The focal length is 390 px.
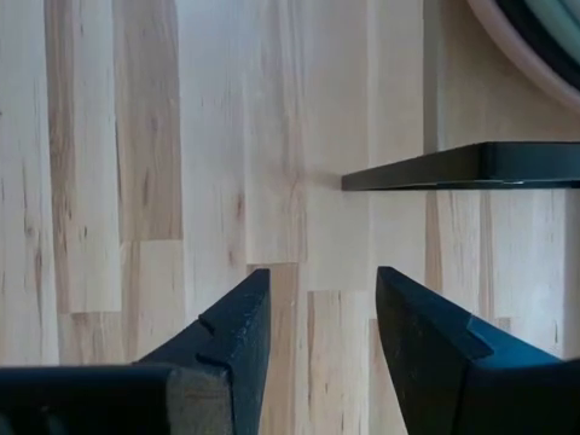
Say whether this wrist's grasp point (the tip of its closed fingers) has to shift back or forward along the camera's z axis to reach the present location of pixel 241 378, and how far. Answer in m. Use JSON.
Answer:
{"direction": "back", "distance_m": 0.044}

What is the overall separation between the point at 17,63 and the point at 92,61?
0.049 m

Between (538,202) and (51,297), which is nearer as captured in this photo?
(51,297)

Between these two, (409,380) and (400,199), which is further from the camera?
(400,199)

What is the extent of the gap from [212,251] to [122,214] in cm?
6.7

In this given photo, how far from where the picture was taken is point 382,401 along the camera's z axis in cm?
29.9

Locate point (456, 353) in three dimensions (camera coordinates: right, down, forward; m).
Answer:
(0.027, 0.022, 0.064)

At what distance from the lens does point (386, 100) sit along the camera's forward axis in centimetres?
28.8

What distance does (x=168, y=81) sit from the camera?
271mm

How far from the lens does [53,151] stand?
265 mm

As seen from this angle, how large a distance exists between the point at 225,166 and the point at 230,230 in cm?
4.6

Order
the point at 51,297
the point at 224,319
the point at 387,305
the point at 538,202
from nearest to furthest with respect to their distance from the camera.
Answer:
the point at 224,319 → the point at 387,305 → the point at 51,297 → the point at 538,202

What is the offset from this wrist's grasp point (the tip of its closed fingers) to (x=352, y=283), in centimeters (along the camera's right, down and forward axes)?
(3.6, 3.0, 18.3)

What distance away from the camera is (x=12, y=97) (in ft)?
0.853

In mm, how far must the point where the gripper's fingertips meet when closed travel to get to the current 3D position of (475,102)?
87

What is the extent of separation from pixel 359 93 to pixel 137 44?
160 mm

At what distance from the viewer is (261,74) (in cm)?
27.8

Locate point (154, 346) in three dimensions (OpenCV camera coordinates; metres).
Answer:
(-0.097, 0.092, 0.278)

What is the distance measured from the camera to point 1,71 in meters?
0.259

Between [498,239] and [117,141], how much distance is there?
0.954 feet

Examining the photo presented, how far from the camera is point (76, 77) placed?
0.866 feet

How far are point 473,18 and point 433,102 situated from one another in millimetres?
30

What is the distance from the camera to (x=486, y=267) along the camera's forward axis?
302 millimetres

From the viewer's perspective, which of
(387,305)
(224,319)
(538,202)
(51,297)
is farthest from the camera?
(538,202)

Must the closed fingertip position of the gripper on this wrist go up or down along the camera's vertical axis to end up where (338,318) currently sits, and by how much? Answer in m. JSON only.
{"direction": "down", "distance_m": 0.057}

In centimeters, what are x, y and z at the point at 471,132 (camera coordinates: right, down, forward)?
(6.5, -3.1, 14.0)
